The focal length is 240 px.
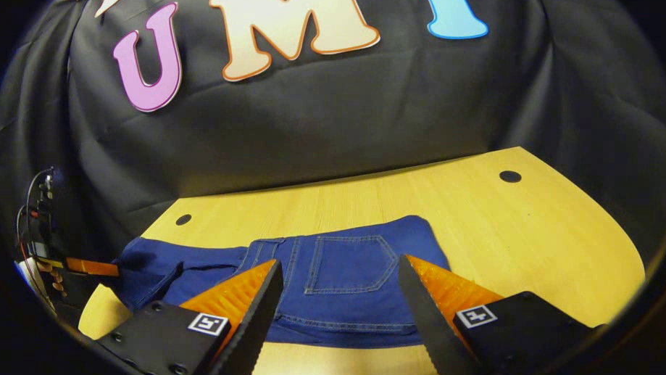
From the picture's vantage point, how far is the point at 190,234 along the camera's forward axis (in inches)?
19.95

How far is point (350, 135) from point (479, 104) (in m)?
0.35

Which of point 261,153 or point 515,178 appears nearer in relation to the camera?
point 515,178

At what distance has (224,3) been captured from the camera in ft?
1.07

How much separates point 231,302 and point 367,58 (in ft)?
1.69

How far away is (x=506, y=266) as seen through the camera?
0.25 meters

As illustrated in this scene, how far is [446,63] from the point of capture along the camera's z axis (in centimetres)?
41.2

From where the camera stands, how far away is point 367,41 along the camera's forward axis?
0.40 metres

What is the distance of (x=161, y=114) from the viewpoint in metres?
0.46

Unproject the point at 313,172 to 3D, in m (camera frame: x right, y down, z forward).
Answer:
(-0.051, -0.044, 0.601)

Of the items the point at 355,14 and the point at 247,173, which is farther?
the point at 247,173

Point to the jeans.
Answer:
[343, 310]

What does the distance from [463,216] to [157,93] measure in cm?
76.1

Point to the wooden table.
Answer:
(525, 223)

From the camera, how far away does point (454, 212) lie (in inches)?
15.61

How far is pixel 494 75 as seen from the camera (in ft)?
1.35

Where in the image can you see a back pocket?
[351, 267]

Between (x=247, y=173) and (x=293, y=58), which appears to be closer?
(x=293, y=58)

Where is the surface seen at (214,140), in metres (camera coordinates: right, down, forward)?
(-0.310, -0.131, 0.532)

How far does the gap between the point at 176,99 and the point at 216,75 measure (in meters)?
0.13
